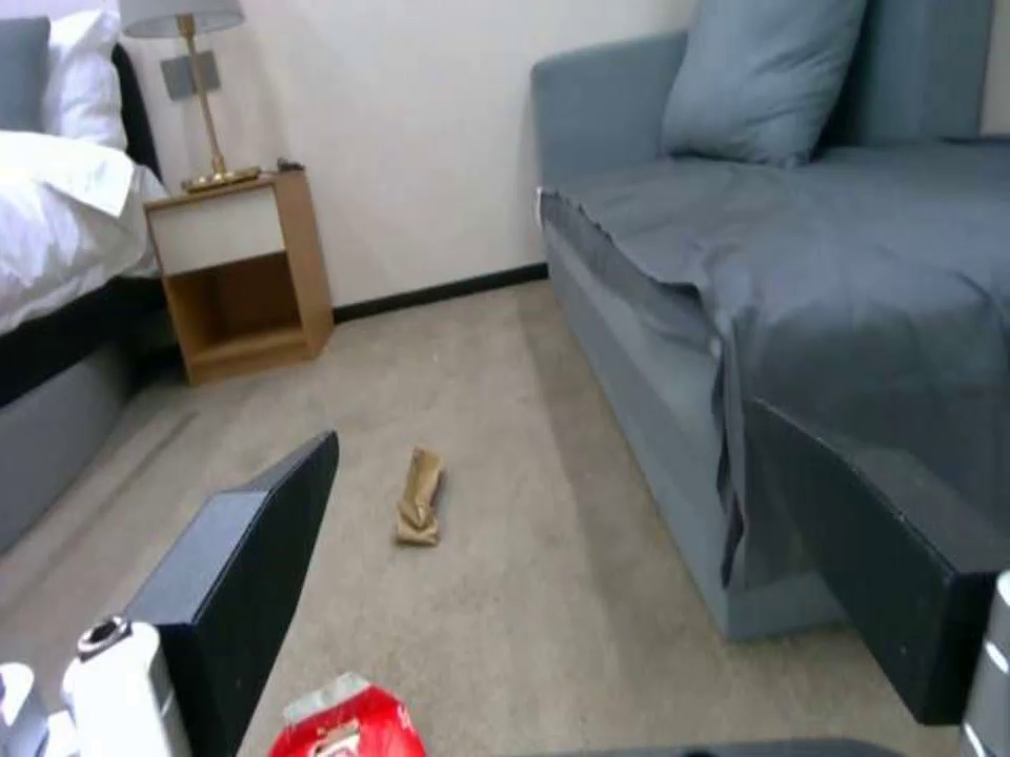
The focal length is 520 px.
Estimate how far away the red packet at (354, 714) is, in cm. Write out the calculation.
Real size ≈ 12.3 cm
Endpoints: (284, 714), (408, 714)
Size in pixels = 408 − 284 = 124 px
Distance from the camera = focal length × real size / size in pixels = 520 × 12.3 / 124 = 51.6 cm
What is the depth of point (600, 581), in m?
0.693
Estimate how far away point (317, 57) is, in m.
1.723
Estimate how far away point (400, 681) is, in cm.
61.7
